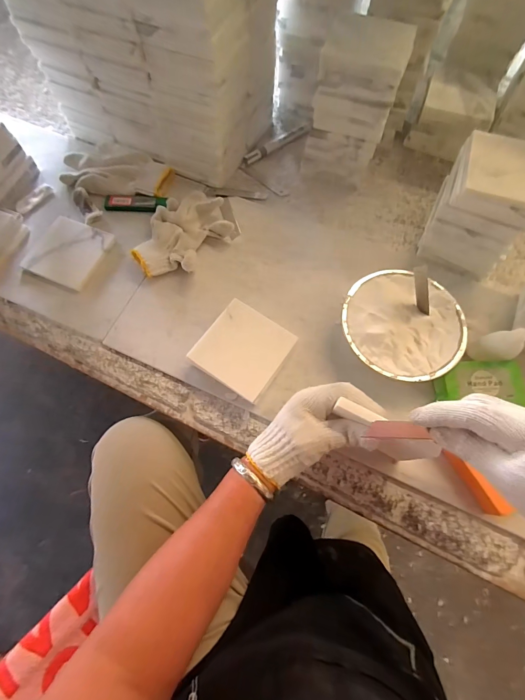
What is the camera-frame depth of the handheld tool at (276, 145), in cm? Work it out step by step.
Edges: (242, 163), (309, 125)
Real size across the view: about 13.5 cm
Size in pixels = sqrt((309 - 242)^2 + (163 - 125)^2) = 77 px
Focal length: about 340 px
Depth = focal length * real size / size in pixels = 340 * 13.5 / 77 = 59.6 cm
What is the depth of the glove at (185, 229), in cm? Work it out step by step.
Edges: (139, 265), (224, 200)
Real size across the view: about 15.8 cm
Size in pixels = sqrt((224 - 139)^2 + (265 - 200)^2) = 107 px
Depth = focal length * real size / size in pixels = 340 * 15.8 / 107 = 50.2 cm
